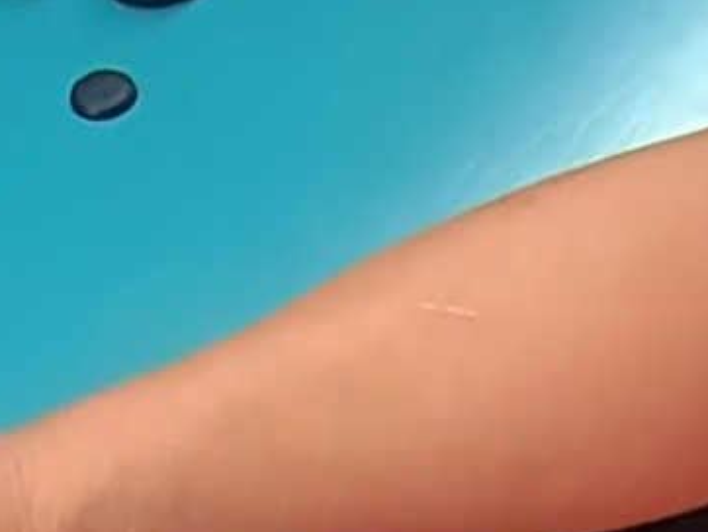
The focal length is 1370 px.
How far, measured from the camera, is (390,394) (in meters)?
0.288

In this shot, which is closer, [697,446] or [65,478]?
[65,478]

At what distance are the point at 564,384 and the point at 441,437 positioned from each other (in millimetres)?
28

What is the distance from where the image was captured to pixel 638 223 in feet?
0.970

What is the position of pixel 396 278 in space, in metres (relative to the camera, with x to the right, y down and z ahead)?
(0.009, 0.003, 0.304)

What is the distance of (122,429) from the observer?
0.278 meters

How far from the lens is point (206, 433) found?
10.96 inches

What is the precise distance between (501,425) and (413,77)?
46.2cm

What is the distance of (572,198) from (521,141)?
455 millimetres

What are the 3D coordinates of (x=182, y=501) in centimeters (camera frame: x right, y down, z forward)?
(-3.4, 4.7, 27.3)

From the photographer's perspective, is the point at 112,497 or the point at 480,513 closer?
the point at 112,497

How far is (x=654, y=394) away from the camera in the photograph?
29.3 cm

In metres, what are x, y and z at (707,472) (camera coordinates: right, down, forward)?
(0.078, 0.045, 0.311)

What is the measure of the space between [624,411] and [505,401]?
0.026 m

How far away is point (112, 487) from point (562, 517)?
0.102 meters

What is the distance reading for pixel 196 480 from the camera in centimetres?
27.4

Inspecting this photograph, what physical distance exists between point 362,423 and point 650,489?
0.229 feet

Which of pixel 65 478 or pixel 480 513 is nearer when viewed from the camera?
pixel 65 478

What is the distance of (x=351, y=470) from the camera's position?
28.4 centimetres

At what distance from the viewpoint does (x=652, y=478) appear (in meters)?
0.307

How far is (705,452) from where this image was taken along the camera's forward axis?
306 mm
